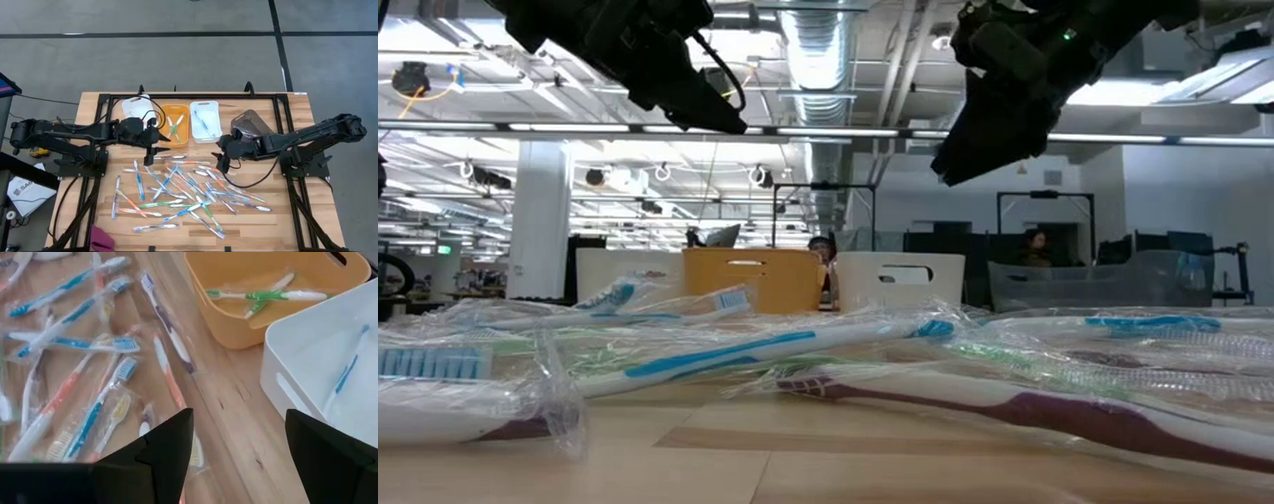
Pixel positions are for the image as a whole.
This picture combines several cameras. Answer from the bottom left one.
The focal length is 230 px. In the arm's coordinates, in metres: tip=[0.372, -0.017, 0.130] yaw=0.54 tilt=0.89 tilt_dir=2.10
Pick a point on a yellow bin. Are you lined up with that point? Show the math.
Yellow bin: pixel (275, 287)
Where the gripper would land if it went straight down: (227, 468)
Gap right in the image: about 0.077 m
Gap up in the image: about 0.256 m
Image right, in the arm's axes = (cos(yaw), sin(yaw)) = (cos(0.54), sin(0.54)) = (0.858, 0.514)
Image up, in the arm's axes = (-sin(yaw), cos(yaw)) = (-0.514, 0.858)
Move = gap right * image right + gap up * image up = 0.077 * (0.858, 0.514) + 0.256 * (-0.514, 0.858) = (-0.066, 0.259) m
New position = tip + move = (0.372, -0.017) + (-0.066, 0.259) = (0.306, 0.242) m
Distance to move = sqrt((-0.066)^2 + 0.259^2) = 0.267 m
Lined up (within 0.02 m)? 0.267 >= 0.02, so no
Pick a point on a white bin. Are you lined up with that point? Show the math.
White bin: pixel (358, 378)
Where the gripper would land if it went straight down: (227, 468)
Gap right in the image: about 0.163 m
Gap up in the image: about 0.103 m
Image right, in the arm's axes = (cos(yaw), sin(yaw)) = (cos(0.54), sin(0.54)) = (0.858, 0.514)
Image up, in the arm's axes = (-sin(yaw), cos(yaw)) = (-0.514, 0.858)
Move = gap right * image right + gap up * image up = 0.163 * (0.858, 0.514) + 0.103 * (-0.514, 0.858) = (0.087, 0.172) m
New position = tip + move = (0.372, -0.017) + (0.087, 0.172) = (0.459, 0.155) m
Distance to move = sqrt(0.087^2 + 0.172^2) = 0.193 m
Lined up (within 0.02 m)? 0.193 >= 0.02, so no
